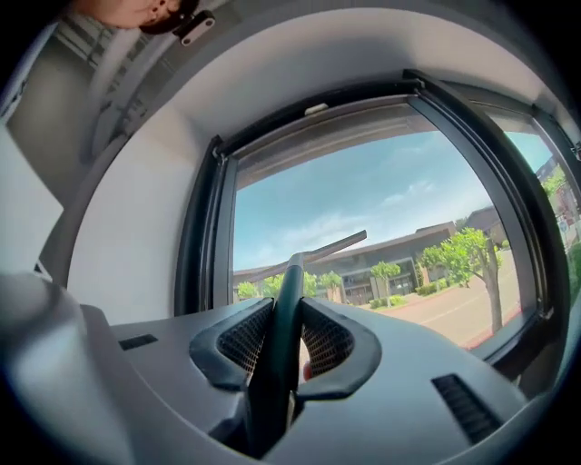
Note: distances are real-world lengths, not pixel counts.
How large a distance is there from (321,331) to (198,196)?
476 millimetres

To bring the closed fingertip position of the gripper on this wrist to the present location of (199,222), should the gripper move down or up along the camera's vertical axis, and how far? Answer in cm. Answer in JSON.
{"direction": "up", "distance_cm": 7.4}

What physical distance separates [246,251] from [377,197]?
40.1cm

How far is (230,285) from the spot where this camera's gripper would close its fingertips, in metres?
0.33

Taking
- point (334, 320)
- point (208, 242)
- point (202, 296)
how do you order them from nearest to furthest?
point (334, 320)
point (202, 296)
point (208, 242)

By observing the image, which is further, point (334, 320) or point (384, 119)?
point (384, 119)

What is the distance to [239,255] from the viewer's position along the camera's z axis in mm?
417

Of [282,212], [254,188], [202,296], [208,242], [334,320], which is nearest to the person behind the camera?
[334,320]

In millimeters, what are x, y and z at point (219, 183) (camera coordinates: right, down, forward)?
(-237, -161, 437)

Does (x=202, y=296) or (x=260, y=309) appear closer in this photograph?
(x=260, y=309)

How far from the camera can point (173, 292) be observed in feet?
0.91

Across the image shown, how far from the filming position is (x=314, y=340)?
7.9 centimetres

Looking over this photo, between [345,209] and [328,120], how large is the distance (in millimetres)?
393

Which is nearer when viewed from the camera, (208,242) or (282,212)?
(208,242)

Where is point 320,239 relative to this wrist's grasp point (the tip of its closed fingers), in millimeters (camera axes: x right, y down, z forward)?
(90, -29, 235)

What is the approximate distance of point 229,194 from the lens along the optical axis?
468 mm

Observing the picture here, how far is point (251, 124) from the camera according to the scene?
0.42m

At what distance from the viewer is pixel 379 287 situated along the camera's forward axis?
255 mm

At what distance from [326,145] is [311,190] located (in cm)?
19.0

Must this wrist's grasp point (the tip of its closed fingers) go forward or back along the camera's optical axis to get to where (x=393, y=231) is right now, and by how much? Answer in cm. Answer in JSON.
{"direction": "forward", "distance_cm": 16.5}

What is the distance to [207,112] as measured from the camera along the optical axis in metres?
0.42

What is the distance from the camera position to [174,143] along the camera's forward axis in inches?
13.91

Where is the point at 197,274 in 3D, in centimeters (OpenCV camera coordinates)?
(-22.6, 11.3, 30.1)

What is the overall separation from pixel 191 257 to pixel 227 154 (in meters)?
0.40

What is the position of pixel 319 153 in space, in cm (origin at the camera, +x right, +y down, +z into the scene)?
(10.8, -26.0, 42.7)

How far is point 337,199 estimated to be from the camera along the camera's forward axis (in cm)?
35.5

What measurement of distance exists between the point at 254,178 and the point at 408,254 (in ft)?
1.77
